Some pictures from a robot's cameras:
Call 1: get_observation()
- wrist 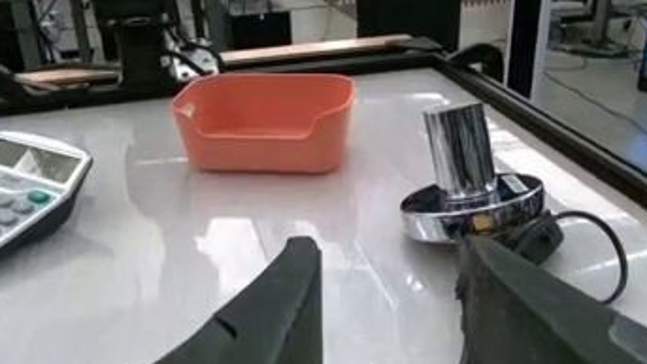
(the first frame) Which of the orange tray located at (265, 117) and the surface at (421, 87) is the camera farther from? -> the surface at (421, 87)
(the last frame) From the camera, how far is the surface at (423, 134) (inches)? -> 23.9 inches
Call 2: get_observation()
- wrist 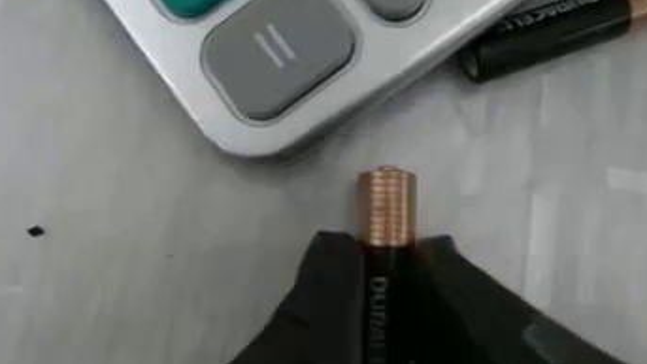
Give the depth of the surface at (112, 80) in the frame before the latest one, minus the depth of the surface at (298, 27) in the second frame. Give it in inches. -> 26.4 inches
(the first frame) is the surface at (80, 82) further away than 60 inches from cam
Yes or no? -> no
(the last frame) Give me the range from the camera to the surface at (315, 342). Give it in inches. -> 2.7 inches
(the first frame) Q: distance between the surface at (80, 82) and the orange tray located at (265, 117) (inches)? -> 11.8 inches
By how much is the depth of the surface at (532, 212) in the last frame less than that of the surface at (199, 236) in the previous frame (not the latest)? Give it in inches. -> 13.6 inches
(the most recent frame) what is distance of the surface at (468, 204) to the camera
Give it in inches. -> 4.3 inches
